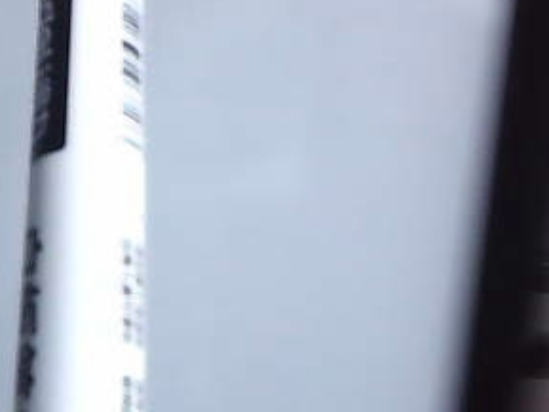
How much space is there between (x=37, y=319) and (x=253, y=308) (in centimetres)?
37.8

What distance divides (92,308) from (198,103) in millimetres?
336

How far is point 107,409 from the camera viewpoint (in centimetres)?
8.9

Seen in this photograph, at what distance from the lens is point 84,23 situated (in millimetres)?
112

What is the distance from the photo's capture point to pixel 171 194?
0.441m

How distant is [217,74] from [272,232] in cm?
8.8

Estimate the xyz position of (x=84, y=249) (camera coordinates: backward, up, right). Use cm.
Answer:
(-9.6, -0.5, -2.1)

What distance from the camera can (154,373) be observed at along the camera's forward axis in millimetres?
482

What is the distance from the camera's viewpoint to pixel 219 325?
0.471 metres

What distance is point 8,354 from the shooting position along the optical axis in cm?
47.3

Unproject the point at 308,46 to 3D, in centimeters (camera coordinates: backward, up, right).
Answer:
(-41.5, 7.5, 1.6)

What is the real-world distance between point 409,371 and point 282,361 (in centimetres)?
7.0

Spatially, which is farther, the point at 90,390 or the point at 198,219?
the point at 198,219

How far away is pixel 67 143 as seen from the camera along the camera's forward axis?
103 mm

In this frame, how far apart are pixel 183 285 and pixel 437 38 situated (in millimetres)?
178

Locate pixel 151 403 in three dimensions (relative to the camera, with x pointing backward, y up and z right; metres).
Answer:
(-0.490, -0.114, -0.071)

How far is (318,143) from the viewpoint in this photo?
0.433 meters

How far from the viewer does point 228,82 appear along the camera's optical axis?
0.420m

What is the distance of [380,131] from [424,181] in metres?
0.035

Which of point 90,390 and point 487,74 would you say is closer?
point 90,390
